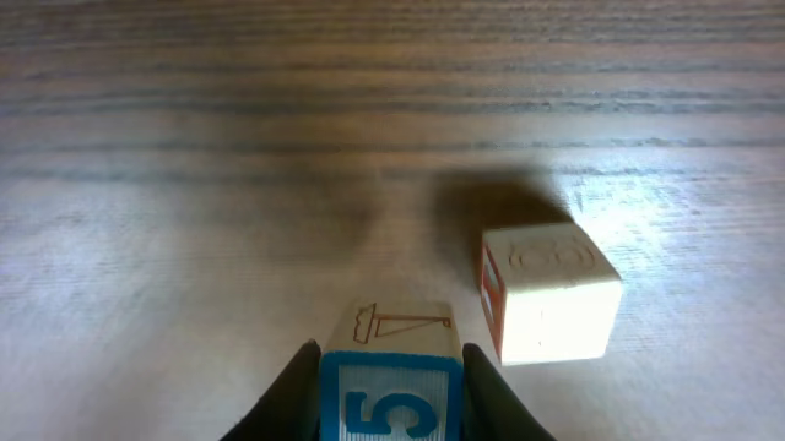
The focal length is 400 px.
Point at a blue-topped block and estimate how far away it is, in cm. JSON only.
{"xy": [390, 374], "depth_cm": 7.9}
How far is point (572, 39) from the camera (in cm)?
9.9
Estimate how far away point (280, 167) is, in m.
0.116
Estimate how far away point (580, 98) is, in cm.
10.7
